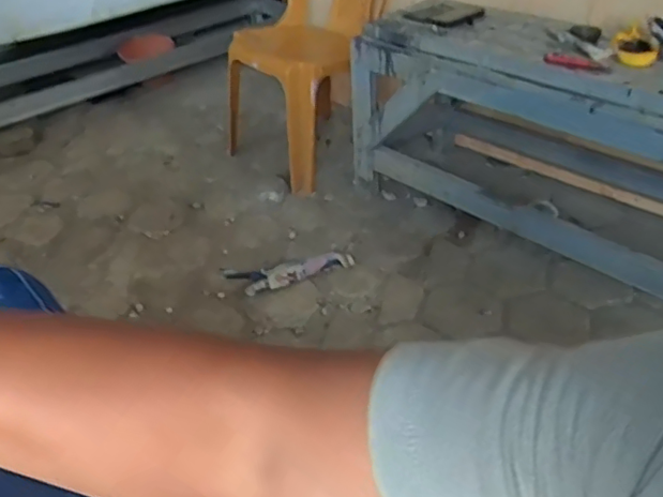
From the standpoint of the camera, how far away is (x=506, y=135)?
73.04 inches

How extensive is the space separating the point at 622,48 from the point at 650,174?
14.24 inches

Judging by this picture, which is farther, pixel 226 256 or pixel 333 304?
pixel 226 256

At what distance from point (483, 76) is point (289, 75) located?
57.2cm

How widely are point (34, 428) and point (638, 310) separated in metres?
1.34

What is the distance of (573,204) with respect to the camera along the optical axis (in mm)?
1836

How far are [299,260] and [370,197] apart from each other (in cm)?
35.2

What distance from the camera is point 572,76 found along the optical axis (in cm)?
127.3

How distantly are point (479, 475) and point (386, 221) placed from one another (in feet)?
4.98

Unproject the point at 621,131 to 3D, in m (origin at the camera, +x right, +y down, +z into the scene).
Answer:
(0.549, -0.222, 1.172)

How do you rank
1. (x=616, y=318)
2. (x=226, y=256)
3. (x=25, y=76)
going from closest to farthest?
(x=616, y=318) → (x=226, y=256) → (x=25, y=76)

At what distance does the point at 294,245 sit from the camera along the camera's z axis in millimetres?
1767

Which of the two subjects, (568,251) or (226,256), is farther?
(226,256)

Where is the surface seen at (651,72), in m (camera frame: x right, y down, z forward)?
(0.631, -0.347, 1.224)

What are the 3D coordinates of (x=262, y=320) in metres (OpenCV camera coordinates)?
(-0.170, 0.179, 1.497)

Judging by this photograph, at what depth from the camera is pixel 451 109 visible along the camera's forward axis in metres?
1.92

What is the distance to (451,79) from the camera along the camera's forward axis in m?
1.46

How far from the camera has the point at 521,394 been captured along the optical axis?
26.4 cm

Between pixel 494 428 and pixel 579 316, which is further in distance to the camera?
pixel 579 316

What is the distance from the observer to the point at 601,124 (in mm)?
1198

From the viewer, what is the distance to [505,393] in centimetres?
26.9

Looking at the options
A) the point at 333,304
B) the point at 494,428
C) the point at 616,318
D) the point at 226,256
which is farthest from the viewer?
the point at 226,256

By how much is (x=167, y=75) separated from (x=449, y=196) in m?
1.51
